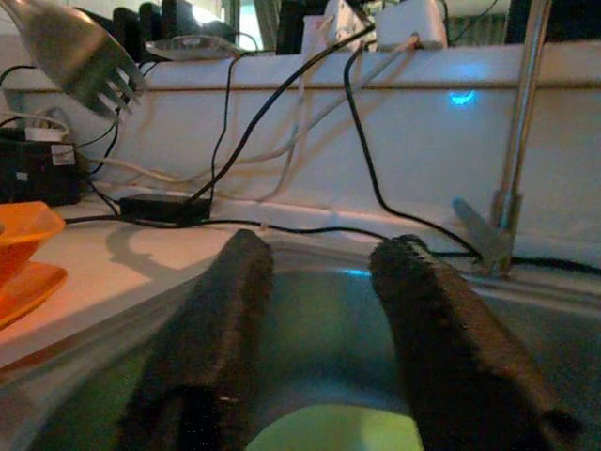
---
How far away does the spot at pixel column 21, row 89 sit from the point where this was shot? 73.1 centimeters
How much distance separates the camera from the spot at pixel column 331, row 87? 45.9 centimeters
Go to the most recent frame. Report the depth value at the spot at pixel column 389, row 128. 44.5 centimeters
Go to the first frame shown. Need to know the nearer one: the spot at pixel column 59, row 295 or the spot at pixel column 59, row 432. the spot at pixel column 59, row 432
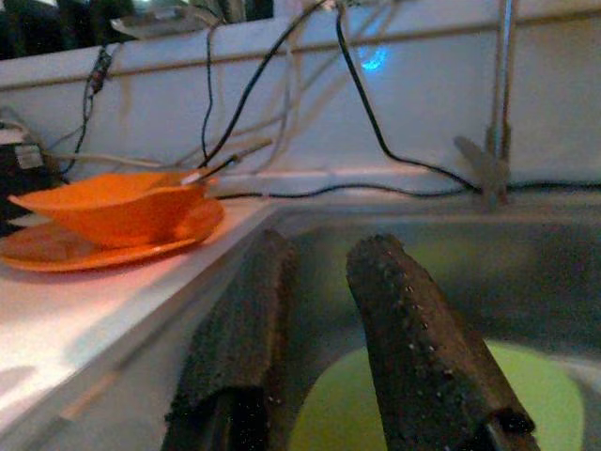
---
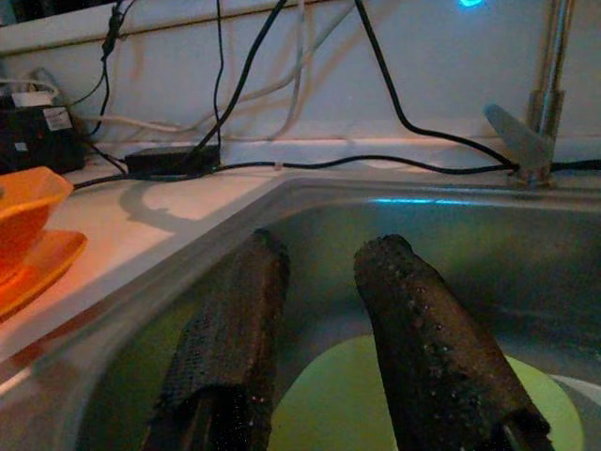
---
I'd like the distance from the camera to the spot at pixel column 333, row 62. 43.8 centimeters
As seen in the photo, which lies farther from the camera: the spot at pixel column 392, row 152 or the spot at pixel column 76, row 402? the spot at pixel column 392, row 152
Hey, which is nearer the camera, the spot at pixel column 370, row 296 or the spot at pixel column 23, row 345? the spot at pixel column 370, row 296
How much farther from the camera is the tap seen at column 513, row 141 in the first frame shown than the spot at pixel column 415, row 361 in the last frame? 30.5 centimeters
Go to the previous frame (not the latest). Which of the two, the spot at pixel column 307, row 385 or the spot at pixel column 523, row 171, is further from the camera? the spot at pixel column 523, row 171
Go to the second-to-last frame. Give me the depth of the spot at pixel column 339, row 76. 46.8 centimeters
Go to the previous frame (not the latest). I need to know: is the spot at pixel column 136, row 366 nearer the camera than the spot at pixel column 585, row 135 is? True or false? true
